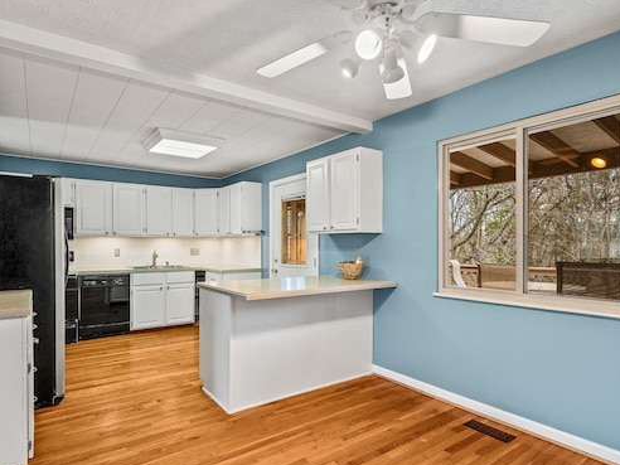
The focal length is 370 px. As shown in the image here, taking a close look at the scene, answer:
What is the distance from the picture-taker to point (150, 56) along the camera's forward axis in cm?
248

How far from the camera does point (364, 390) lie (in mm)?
3369

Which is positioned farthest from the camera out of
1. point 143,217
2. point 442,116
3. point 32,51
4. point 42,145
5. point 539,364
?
point 143,217

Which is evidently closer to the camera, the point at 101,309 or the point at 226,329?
the point at 226,329

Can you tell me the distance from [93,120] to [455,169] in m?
3.45

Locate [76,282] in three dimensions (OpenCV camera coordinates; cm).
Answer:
(-310, 67, 469)

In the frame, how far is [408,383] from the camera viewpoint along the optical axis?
3.48 m

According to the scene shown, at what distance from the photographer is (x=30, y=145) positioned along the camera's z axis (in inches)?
173

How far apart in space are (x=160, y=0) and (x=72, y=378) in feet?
10.9

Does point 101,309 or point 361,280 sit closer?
point 361,280

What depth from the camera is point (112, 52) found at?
7.81ft

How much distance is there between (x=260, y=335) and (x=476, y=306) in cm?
173

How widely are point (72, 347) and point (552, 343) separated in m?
4.98

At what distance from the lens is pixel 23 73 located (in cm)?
257

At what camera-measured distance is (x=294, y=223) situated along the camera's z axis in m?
5.19

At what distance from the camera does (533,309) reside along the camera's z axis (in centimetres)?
274

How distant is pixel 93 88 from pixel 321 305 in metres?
2.62

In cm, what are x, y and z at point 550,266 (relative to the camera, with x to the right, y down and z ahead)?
(168, 25, 277)

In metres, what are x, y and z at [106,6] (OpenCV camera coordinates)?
(-1.09, -1.20, 1.96)

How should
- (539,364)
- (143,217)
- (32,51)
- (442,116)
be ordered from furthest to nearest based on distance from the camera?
(143,217)
(442,116)
(539,364)
(32,51)

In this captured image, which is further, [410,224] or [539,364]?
[410,224]

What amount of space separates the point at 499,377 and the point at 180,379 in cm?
271

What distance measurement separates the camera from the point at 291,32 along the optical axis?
7.48 ft
